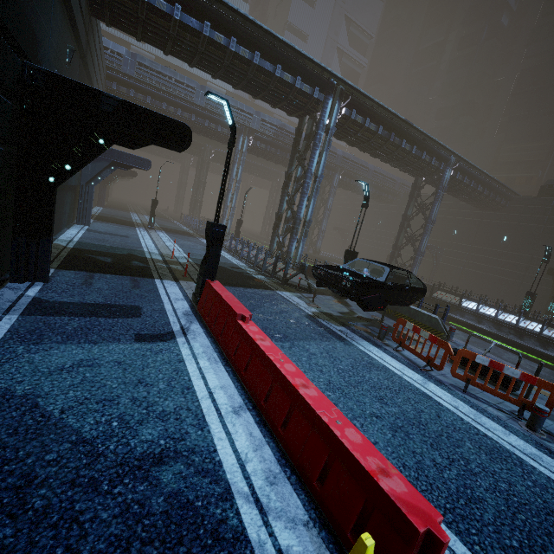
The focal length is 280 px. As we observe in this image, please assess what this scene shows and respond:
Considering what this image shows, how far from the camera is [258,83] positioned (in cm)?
1561

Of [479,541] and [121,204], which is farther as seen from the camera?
[121,204]

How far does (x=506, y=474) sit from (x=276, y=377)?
12.8ft

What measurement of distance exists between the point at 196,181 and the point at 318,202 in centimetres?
2052

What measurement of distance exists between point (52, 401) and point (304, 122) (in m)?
20.8

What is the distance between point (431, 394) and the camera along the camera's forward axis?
6324 mm

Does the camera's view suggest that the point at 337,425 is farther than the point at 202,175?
No

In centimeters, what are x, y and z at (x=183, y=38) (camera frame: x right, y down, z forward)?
(-450, -1143, 1327)

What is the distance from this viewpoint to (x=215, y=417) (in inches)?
158

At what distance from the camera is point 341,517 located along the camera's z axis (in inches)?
110

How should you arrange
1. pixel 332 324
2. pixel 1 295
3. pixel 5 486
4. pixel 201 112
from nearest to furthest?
pixel 5 486
pixel 1 295
pixel 332 324
pixel 201 112

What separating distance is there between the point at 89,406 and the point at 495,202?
3817cm

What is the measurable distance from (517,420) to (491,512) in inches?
141

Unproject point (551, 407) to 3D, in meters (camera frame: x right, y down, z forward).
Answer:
(5.95, 2.82, 6.00)

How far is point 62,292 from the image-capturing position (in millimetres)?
6957

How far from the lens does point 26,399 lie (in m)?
3.54

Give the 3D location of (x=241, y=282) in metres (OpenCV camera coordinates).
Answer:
(-1.61, 0.25, 12.44)

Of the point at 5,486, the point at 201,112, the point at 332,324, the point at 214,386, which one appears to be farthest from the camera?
the point at 201,112

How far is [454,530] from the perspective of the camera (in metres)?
3.19

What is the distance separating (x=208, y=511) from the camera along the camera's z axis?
276 centimetres

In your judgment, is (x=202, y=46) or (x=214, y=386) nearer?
(x=214, y=386)

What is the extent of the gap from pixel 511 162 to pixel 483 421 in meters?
54.6

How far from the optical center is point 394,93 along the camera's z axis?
2566 inches
